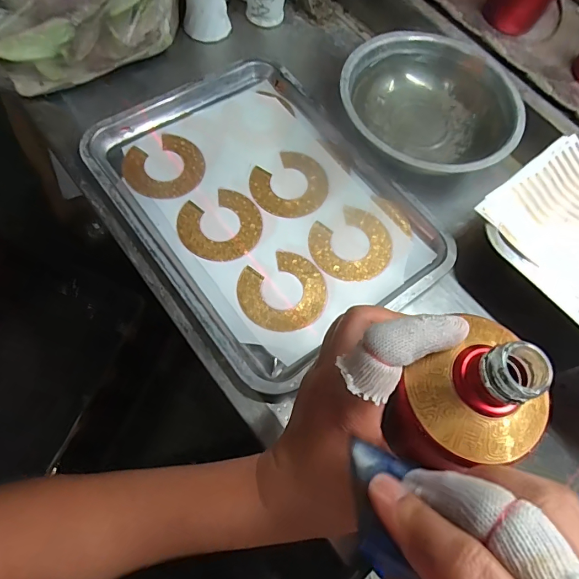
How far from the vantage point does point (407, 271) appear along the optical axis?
0.42m

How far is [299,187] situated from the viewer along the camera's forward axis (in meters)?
0.46

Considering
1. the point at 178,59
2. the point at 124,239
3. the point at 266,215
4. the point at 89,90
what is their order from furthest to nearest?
the point at 178,59
the point at 89,90
the point at 266,215
the point at 124,239

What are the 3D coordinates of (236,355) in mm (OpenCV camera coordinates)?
(-46, 57, 365)

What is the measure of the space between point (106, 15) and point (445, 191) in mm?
406

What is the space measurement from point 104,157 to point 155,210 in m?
0.09

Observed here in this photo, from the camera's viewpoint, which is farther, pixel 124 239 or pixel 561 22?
pixel 561 22

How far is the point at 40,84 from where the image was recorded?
46.4cm

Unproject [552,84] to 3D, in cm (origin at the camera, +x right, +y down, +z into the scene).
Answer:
(32.6, -25.4, 52.2)

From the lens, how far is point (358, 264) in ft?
1.39

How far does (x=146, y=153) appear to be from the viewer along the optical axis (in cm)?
45.6

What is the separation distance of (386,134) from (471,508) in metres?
0.43

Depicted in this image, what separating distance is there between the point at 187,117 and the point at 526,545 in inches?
19.28

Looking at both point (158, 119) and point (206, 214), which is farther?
point (158, 119)

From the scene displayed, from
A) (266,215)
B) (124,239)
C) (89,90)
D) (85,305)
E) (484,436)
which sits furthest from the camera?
(85,305)

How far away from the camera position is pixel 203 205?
0.44m

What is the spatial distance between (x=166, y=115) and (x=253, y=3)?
203 millimetres

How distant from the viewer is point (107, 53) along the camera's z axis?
455 millimetres

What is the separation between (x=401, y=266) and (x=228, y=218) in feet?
0.60

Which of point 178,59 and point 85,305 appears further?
point 85,305

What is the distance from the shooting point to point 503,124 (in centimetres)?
47.4

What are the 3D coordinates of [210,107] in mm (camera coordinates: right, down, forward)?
(-93, -213, 492)

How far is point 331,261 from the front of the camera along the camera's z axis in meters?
0.42
